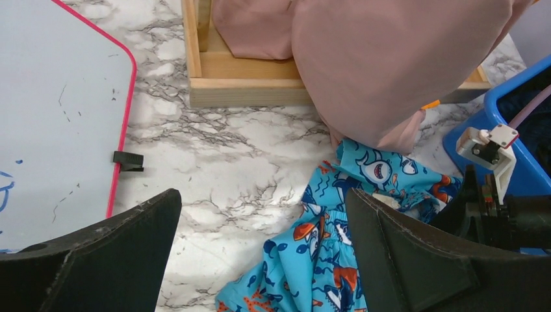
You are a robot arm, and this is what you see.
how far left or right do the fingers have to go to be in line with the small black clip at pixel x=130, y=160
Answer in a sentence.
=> I need to move sideways to line up with the small black clip at pixel x=130, y=160, and the move is 6.3 in left.
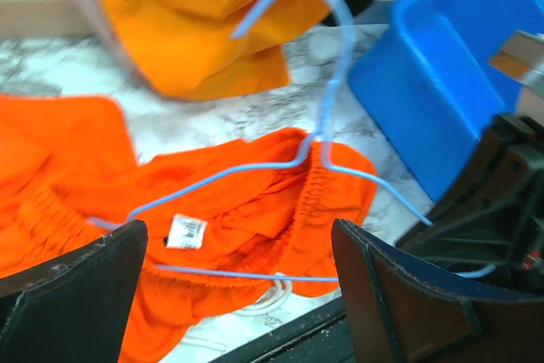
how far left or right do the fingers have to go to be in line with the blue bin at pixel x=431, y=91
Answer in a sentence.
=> I need to move sideways to line up with the blue bin at pixel x=431, y=91, and the move is 8.4 in right.
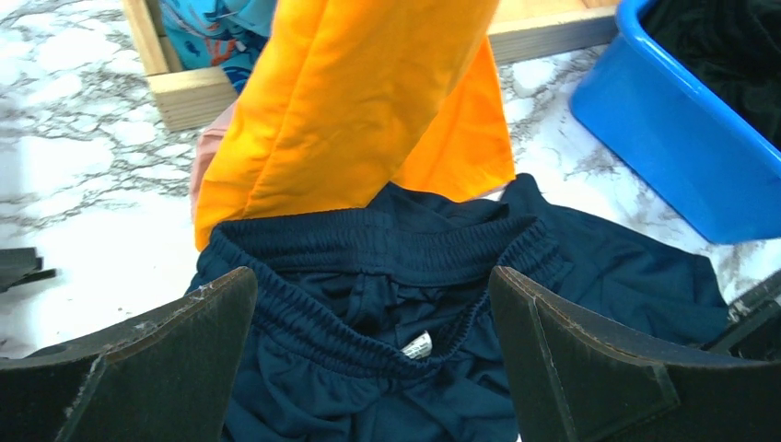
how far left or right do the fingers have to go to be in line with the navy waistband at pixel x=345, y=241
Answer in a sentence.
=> I need to move sideways to line up with the navy waistband at pixel x=345, y=241, and the move is 1.1 in left.
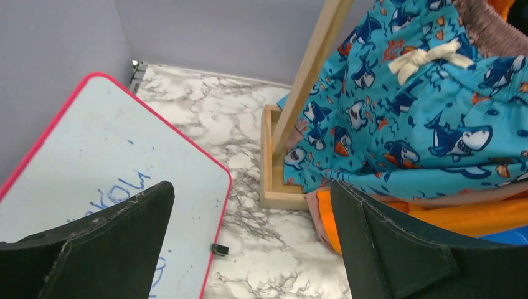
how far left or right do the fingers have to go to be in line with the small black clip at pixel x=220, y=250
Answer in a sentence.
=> I need to move sideways to line up with the small black clip at pixel x=220, y=250, and the move is 2.8 in left.
